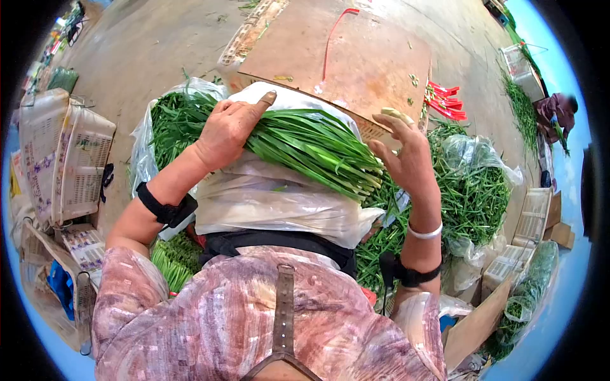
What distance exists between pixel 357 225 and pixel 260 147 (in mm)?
252

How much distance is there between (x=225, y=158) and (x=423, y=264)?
35.0 cm

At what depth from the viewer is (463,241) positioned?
0.553m

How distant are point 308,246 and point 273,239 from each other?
0.064 meters

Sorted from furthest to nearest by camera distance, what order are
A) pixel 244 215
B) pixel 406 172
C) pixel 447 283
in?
pixel 447 283 → pixel 244 215 → pixel 406 172

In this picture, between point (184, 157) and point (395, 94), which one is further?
point (395, 94)

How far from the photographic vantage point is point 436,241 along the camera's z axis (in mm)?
238

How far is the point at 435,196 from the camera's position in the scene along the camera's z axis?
0.221 meters

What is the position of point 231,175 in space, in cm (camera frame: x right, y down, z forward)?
(-13.0, -3.3, 35.2)

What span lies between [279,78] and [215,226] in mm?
347

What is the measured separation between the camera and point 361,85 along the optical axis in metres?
0.391

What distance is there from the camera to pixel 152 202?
0.770 feet

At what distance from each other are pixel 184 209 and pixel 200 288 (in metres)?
0.167

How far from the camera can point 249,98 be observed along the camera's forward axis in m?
0.313

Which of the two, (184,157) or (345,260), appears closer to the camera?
(184,157)

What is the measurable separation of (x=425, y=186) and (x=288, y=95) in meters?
0.280

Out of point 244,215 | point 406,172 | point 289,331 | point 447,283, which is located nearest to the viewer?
point 289,331

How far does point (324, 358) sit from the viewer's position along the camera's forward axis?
0.138 meters

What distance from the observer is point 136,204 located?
220 millimetres

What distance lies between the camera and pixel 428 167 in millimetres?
213

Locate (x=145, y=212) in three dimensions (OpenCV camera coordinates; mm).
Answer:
(-233, 31, 225)

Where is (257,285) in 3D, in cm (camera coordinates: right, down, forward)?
(-4.7, 10.6, 20.0)

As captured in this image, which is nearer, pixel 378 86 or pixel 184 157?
pixel 184 157
